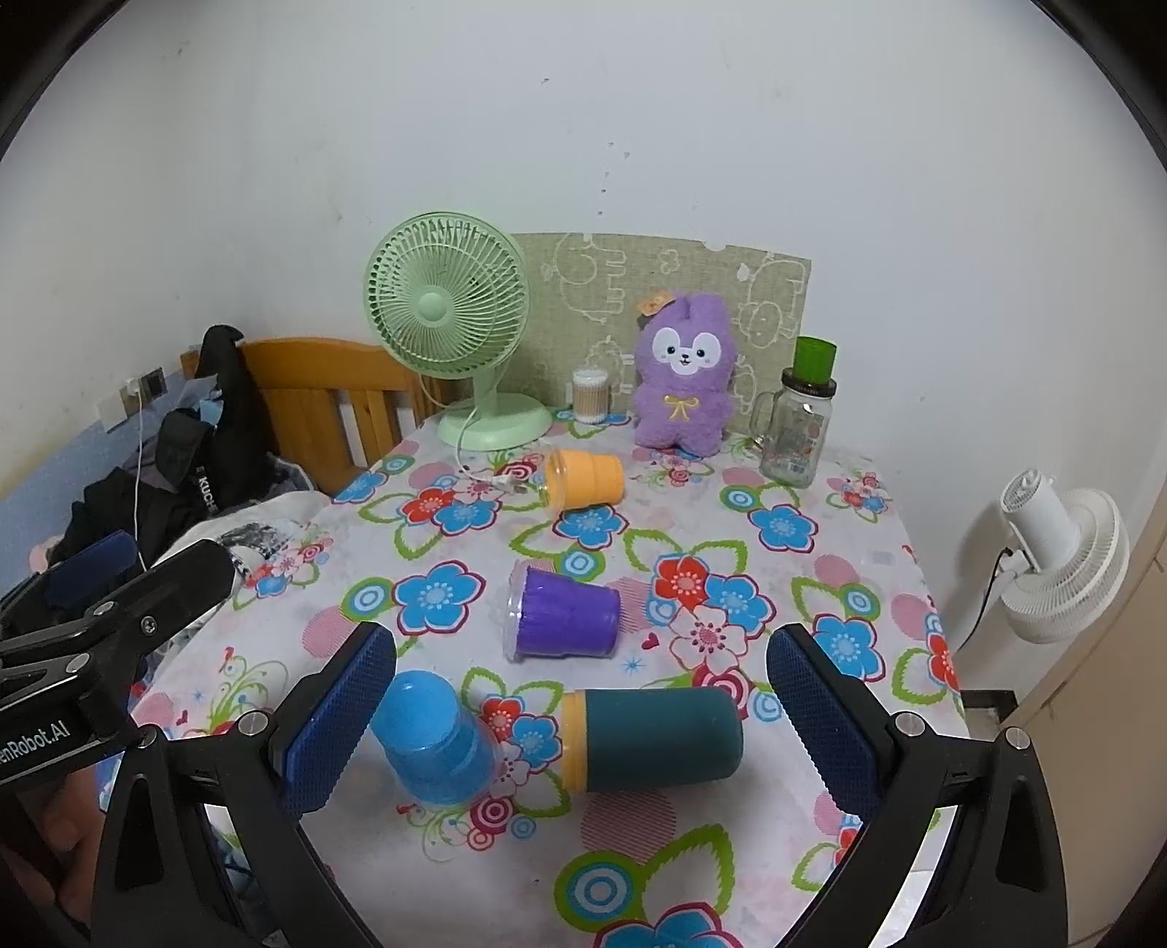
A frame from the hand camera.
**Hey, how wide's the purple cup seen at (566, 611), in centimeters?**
Maybe 8 centimeters.

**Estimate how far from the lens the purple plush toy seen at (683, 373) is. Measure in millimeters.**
Close to 558 millimeters.

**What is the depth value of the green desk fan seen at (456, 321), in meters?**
Roughly 0.48 meters.

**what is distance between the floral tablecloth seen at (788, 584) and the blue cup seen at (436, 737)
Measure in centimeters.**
Roughly 34 centimeters in a straight line.

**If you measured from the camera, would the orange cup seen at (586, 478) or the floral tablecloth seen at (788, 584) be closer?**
The floral tablecloth is in front.

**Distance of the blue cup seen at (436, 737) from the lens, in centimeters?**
Around 20 centimeters.

